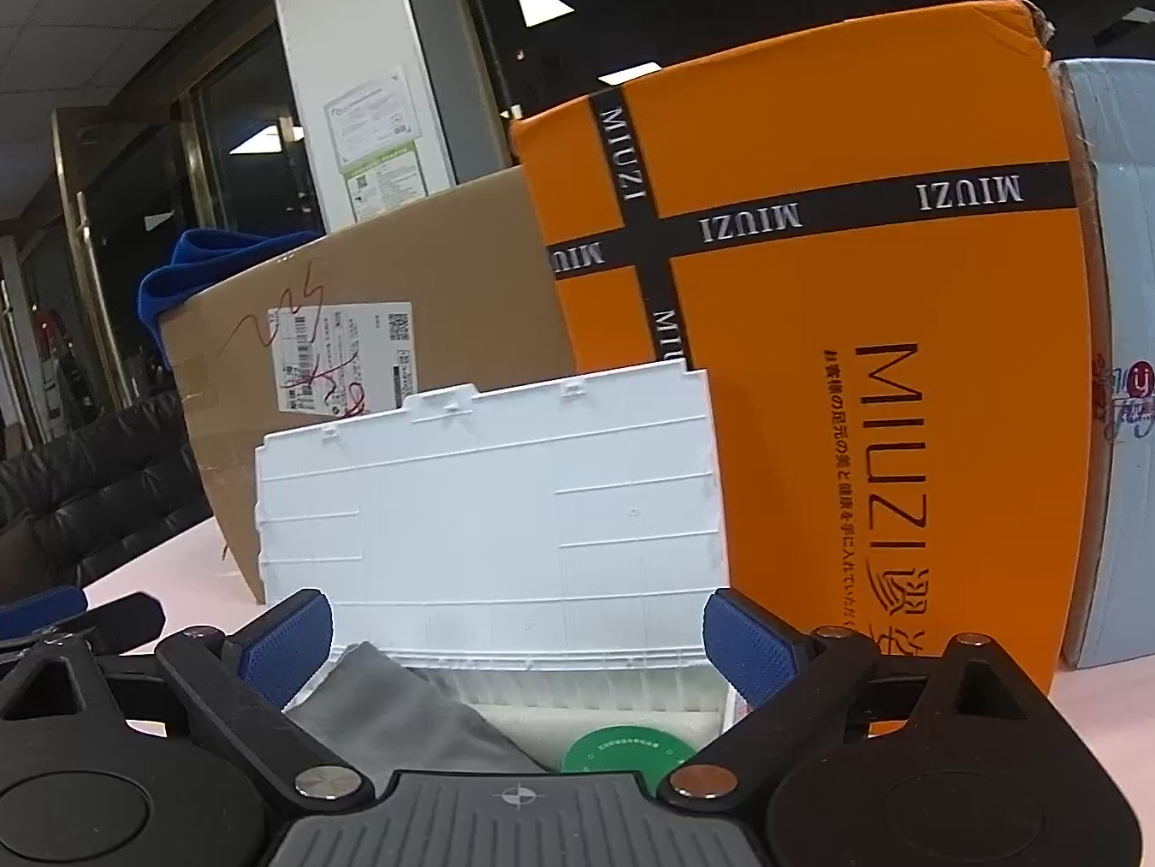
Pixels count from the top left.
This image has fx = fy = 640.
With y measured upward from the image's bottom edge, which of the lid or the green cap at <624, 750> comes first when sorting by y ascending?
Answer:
the green cap
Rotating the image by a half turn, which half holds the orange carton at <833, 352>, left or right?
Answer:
left
